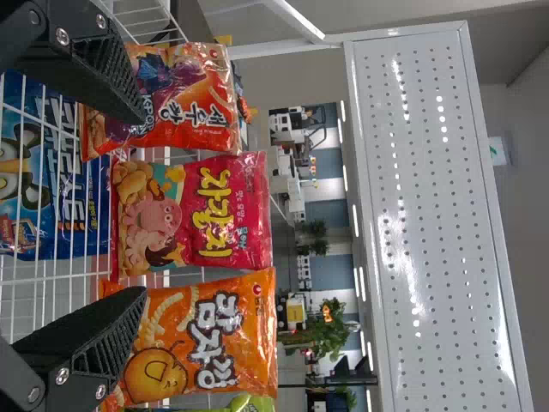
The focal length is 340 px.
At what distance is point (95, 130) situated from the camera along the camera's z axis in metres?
0.40

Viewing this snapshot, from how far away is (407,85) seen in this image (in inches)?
20.09

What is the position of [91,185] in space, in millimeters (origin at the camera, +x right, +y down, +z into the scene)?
(-261, -25, 469)

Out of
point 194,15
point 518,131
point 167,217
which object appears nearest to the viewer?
point 167,217

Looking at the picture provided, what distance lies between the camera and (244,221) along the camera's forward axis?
461 mm

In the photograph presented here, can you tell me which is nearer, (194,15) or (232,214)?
(232,214)

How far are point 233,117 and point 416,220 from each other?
0.30m

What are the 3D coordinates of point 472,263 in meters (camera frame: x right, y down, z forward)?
(0.269, 0.082, 0.466)

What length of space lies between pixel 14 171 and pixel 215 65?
29.6 cm

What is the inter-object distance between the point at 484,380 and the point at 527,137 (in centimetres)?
240.0

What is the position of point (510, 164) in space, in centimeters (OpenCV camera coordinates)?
(166.2, -28.4, 239.4)

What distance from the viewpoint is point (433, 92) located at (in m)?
0.51

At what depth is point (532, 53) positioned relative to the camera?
2126 mm

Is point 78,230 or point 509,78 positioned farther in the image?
point 509,78

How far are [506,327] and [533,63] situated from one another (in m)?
2.49

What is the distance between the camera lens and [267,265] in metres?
0.48

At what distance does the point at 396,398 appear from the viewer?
0.44 m

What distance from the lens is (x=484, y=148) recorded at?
1.602ft

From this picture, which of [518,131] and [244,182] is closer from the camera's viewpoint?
[244,182]

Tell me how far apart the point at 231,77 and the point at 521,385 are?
572 millimetres

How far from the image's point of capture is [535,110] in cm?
218.6

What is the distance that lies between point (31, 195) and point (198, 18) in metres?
1.38

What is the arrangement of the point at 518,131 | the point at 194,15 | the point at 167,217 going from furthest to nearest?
the point at 518,131, the point at 194,15, the point at 167,217
